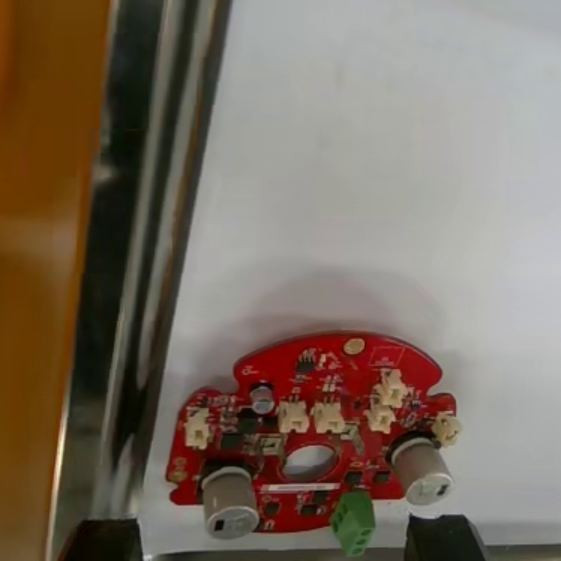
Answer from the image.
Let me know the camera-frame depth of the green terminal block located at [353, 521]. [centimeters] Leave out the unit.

19.9

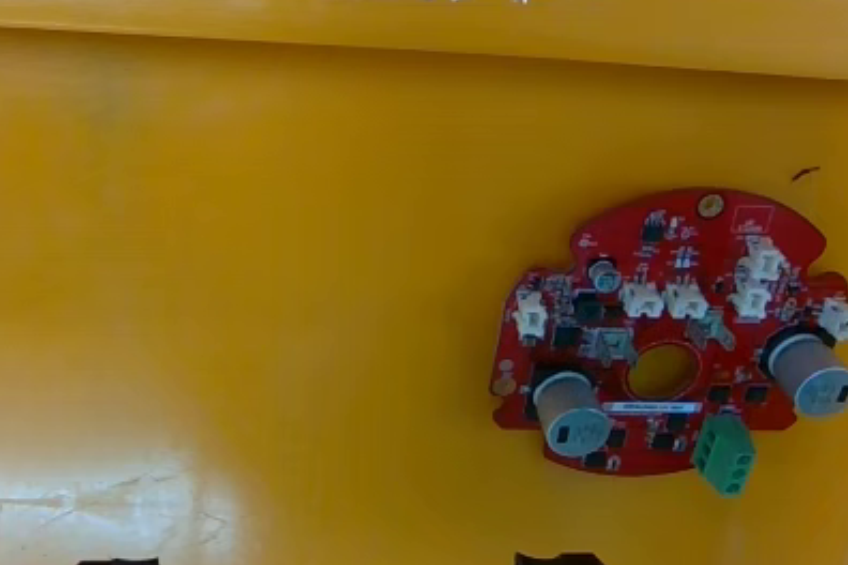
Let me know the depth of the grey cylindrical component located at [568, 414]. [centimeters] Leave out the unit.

20.6

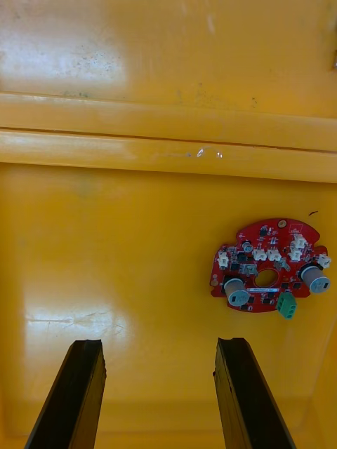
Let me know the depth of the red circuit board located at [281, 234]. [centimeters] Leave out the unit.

20.6

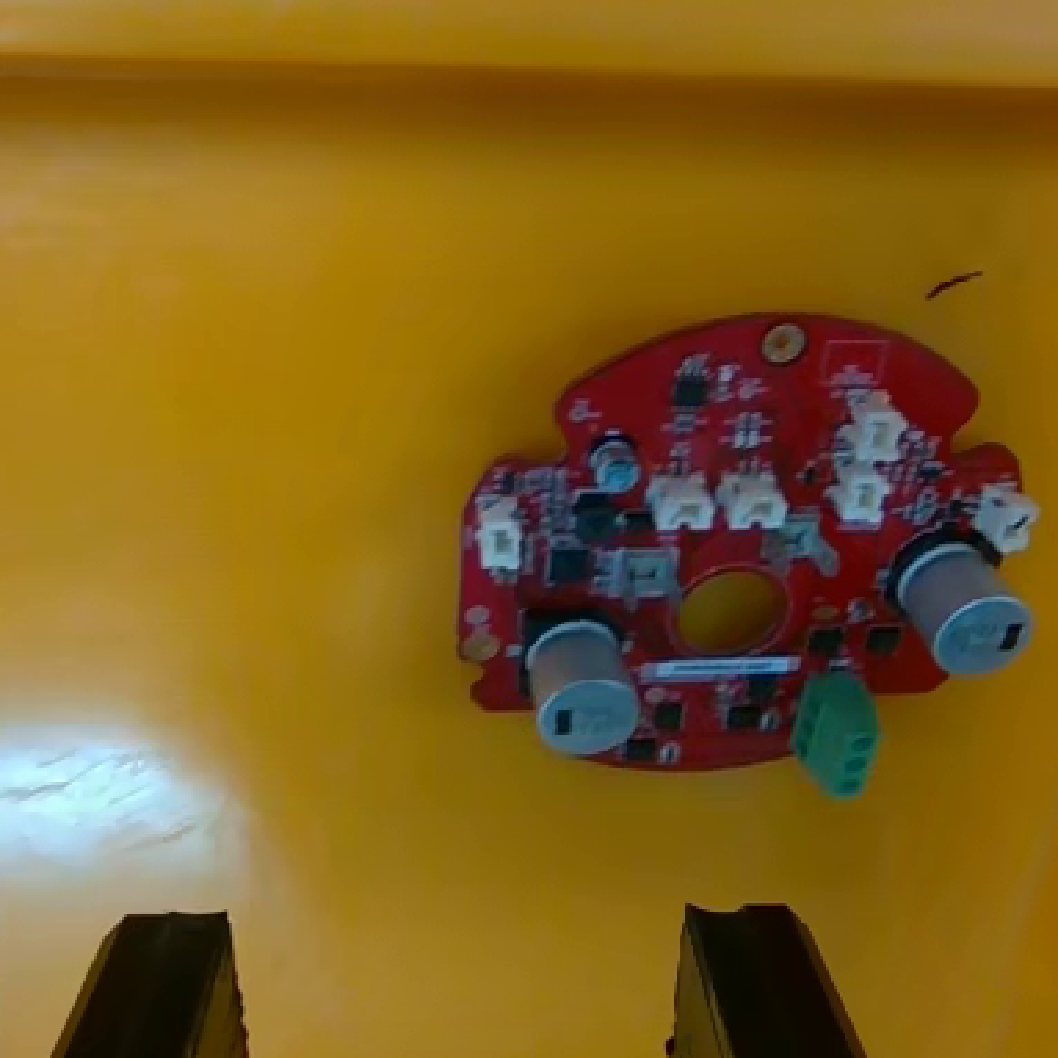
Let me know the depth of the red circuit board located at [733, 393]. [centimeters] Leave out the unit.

16.2

